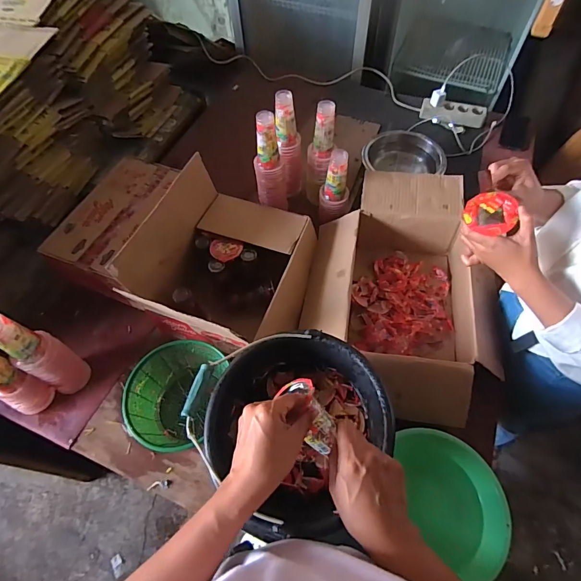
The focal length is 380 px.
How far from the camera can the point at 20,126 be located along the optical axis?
2.781ft

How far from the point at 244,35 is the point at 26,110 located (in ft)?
2.892

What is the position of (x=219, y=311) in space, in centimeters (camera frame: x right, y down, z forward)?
(-16.7, 4.9, 88.4)

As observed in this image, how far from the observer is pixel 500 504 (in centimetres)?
60.7

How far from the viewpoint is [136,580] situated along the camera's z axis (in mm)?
341

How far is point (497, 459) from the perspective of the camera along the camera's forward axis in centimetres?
130.0

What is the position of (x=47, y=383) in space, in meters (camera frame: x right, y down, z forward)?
(-0.480, 0.185, 0.742)

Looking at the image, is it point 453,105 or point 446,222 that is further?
point 453,105

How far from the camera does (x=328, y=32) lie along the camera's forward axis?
129.3cm

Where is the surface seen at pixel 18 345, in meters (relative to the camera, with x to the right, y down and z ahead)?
(-0.459, 0.094, 0.633)

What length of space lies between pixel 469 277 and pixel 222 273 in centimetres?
52.2

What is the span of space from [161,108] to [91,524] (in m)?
1.389

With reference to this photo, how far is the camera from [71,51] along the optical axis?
3.067ft

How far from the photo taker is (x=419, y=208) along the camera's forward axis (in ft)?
2.814

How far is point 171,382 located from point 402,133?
878mm

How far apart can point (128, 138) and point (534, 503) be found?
1716mm

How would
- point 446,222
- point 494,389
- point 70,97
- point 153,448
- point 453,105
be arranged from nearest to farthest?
point 153,448 → point 494,389 → point 446,222 → point 70,97 → point 453,105

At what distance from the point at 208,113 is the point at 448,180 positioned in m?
0.801

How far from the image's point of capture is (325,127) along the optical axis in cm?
84.6

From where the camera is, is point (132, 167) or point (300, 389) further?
point (132, 167)

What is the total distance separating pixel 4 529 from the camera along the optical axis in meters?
1.228

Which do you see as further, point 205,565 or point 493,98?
point 493,98

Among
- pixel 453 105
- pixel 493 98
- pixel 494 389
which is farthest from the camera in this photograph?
pixel 493 98
